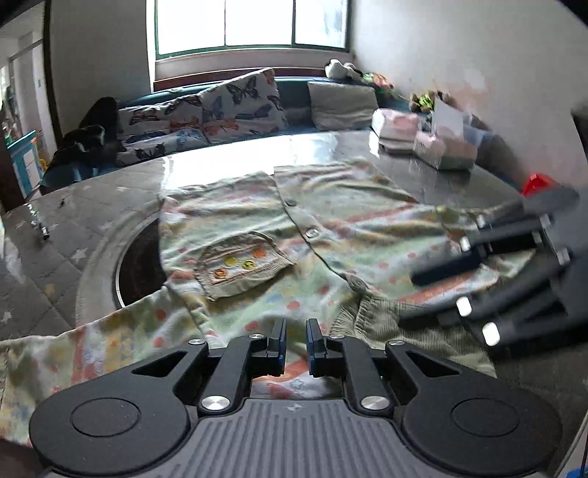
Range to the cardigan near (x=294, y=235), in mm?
The cardigan near (x=294, y=235) sits about 287 mm away.
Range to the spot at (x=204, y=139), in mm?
The spot at (x=204, y=139) sits about 1537 mm away.
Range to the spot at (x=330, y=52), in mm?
The spot at (x=330, y=52) sits about 2285 mm away.
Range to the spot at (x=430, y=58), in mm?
The spot at (x=430, y=58) sits about 1557 mm away.
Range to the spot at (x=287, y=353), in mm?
The spot at (x=287, y=353) sits about 173 mm away.
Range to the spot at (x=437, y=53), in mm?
The spot at (x=437, y=53) sits about 1476 mm away.
